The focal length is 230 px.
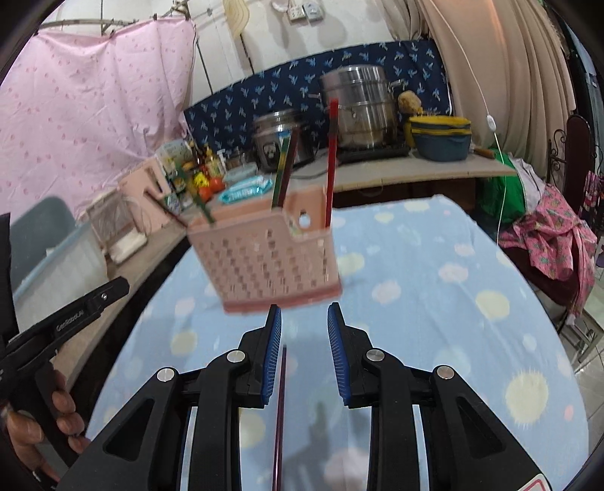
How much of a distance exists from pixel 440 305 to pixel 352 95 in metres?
0.738

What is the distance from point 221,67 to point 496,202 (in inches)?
61.36

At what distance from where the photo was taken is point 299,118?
2.932 ft

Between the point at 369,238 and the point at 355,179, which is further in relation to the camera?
the point at 355,179

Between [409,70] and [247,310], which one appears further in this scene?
[409,70]

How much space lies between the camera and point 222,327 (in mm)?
324

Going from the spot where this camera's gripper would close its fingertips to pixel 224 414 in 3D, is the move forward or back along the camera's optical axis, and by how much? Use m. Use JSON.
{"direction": "back", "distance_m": 0.080}

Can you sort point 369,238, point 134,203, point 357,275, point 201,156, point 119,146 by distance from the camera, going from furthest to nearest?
point 201,156, point 119,146, point 134,203, point 369,238, point 357,275

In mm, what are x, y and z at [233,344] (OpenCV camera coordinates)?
(-96, 124, 294)

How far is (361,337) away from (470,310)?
0.242 m

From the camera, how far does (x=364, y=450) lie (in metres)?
0.151

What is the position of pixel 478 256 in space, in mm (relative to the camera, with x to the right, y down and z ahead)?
(287, 4, 306)

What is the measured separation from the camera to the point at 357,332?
93mm

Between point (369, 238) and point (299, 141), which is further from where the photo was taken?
point (299, 141)

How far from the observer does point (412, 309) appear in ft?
0.885

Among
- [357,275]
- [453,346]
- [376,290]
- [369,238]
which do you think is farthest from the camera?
[369,238]

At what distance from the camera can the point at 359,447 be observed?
155 mm

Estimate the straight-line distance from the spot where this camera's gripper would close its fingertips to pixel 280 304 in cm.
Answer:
20.5

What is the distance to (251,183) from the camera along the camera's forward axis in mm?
769

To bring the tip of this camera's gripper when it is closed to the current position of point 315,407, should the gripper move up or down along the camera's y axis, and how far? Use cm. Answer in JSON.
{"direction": "down", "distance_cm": 12.0}

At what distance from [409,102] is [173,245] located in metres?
0.991

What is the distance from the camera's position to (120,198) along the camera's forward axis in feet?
1.956

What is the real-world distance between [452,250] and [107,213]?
1.055 metres

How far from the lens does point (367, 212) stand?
20.34 inches

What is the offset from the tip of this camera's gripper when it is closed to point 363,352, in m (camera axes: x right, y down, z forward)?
(0.022, 0.001, -0.048)

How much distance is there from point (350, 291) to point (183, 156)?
1.245 m

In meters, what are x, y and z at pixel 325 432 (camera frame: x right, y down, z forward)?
(0.021, 0.171, 0.176)
